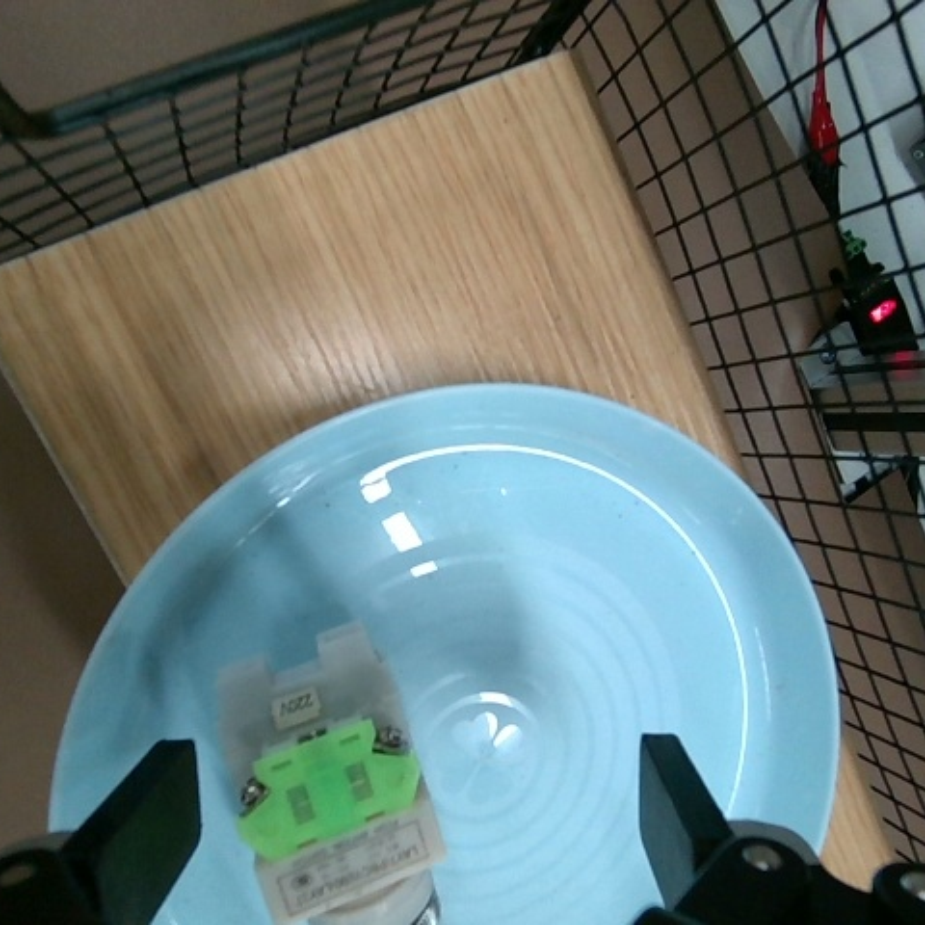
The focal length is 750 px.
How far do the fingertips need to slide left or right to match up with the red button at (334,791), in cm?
left by 1.8
